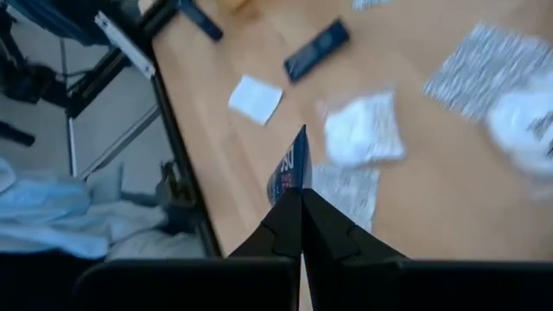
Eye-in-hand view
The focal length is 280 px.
Given the spot at x=169, y=83 and the spot at x=330, y=80, the farther one from the lens is the spot at x=169, y=83.
Of the spot at x=396, y=241 and the spot at x=304, y=41, the camera is farther from the spot at x=304, y=41.
From the lens, the spot at x=297, y=190 is about 10.4 cm away.
distance from the spot at x=297, y=190 to the spot at x=330, y=80 is roughly 30.1 cm
From the spot at x=252, y=189 to the spot at x=169, y=83 it is 31.2 cm.
The photo places the spot at x=252, y=189 at a depth of 38.5 cm.
Measured point to point, the spot at x=538, y=196 and the spot at x=304, y=41 are 32.7 cm apart.
The camera sees the spot at x=538, y=196 at a depth of 23.9 cm.
